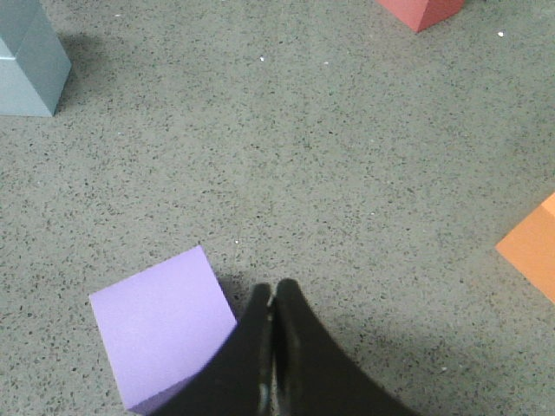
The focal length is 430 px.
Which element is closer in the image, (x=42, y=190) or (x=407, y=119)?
(x=42, y=190)

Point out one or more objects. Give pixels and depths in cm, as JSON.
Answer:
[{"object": "light purple cube", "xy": [160, 321], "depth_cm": 21.1}]

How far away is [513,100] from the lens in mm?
375

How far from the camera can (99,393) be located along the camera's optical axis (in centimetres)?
24.9

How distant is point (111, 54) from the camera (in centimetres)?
38.8

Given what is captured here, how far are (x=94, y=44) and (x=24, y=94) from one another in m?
0.09

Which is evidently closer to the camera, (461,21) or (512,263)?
(512,263)

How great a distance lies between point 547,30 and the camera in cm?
42.5

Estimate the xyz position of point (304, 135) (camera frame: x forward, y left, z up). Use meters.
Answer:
(0.348, -0.024, 0.051)

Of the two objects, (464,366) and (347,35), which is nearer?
(464,366)

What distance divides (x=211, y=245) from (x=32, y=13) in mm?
218

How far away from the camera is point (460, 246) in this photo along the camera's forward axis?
303 mm

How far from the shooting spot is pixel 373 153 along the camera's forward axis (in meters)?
0.34

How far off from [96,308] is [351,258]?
6.46 inches

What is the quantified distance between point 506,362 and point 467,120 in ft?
0.64

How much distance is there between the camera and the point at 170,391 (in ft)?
0.66

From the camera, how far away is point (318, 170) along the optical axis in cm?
33.2

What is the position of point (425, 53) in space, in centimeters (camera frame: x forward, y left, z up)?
(40.2, -14.1, 13.5)
